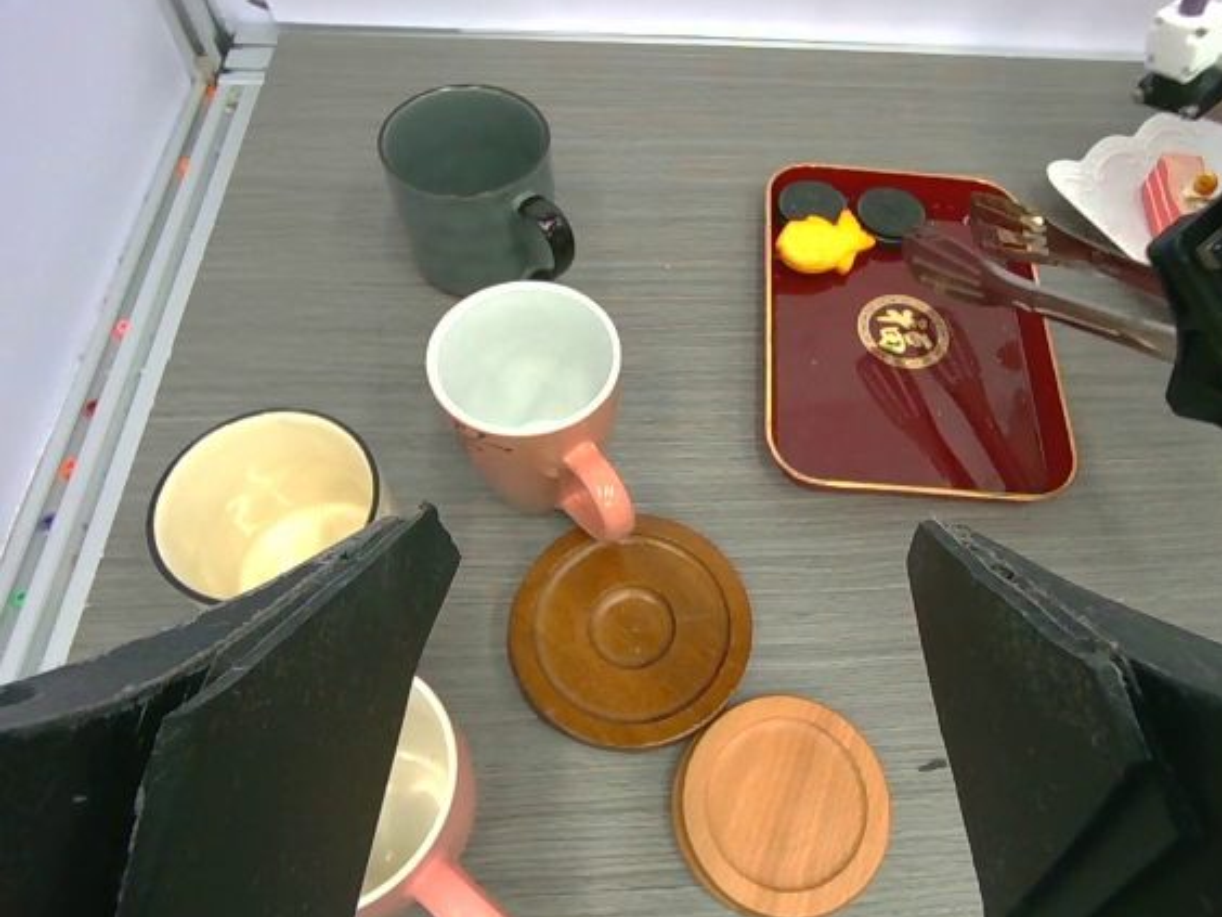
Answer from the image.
Q: From the camera's viewpoint, on which side of the cream mug near 271,486 is the pink mug near 523,363 not located: left or right?
A: left
Q: When pixel columns are numbered from the right, which object has the smaller column index, the dark mug near 464,150 or the cream mug near 271,486?
A: the dark mug
